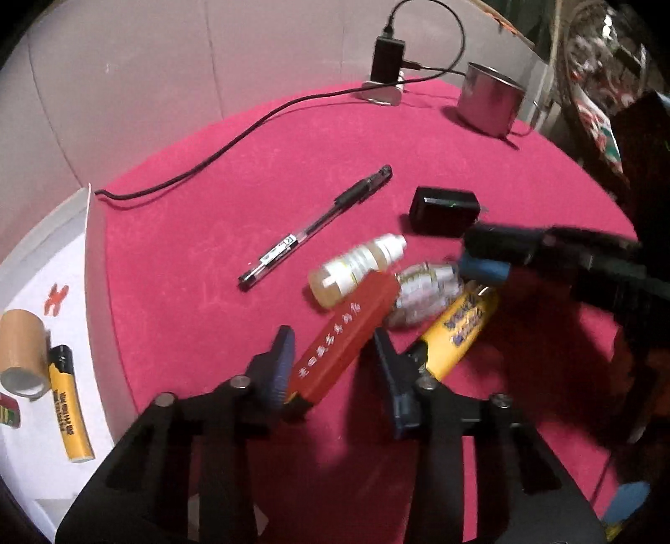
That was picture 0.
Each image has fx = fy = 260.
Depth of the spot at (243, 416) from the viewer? I'd say 6.7 cm.
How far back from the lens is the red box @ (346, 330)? The camera is 11.2 cm from the red box @ (346, 330).
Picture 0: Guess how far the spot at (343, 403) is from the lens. It's about 11.2 cm away.
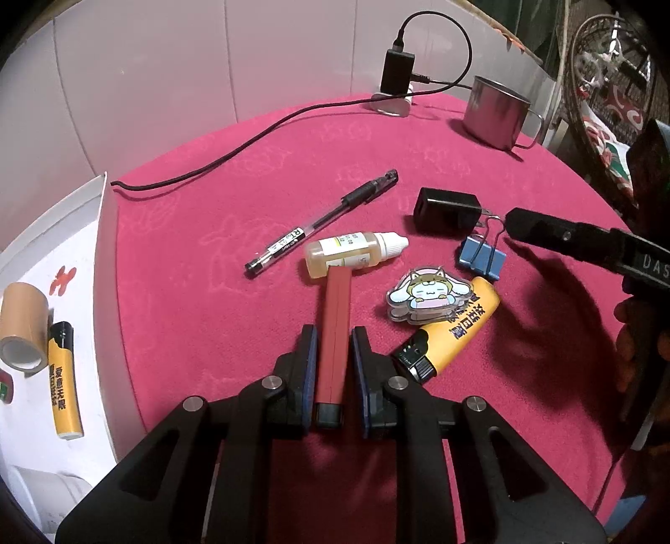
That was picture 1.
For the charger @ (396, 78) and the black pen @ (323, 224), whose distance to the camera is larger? The charger is further.
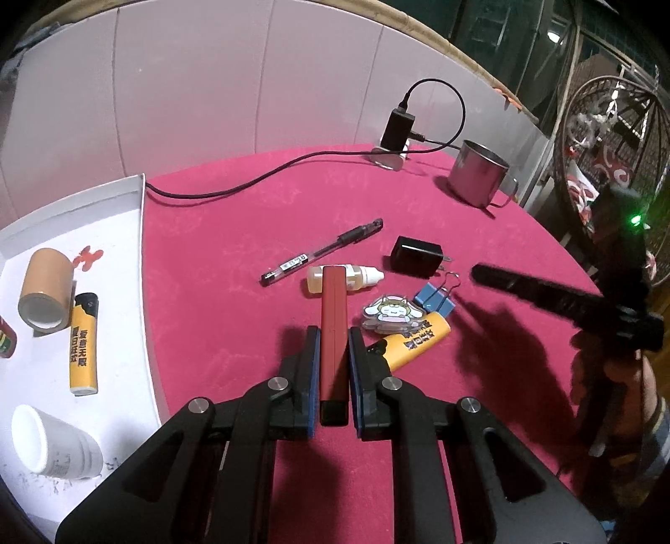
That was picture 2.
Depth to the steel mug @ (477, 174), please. Somewhere near 33.2 cm.
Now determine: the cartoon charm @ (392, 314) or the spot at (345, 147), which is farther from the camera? The spot at (345, 147).
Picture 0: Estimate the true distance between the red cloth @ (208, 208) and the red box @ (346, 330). approx 13.8 cm
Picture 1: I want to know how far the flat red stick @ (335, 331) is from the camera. It's 11.3 cm away.
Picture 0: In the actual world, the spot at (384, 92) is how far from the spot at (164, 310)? Estimated: 34.1 cm.
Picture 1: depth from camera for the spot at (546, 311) Around 13.6 cm.
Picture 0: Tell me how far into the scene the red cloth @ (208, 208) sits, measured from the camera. Roughly 17.4 cm.
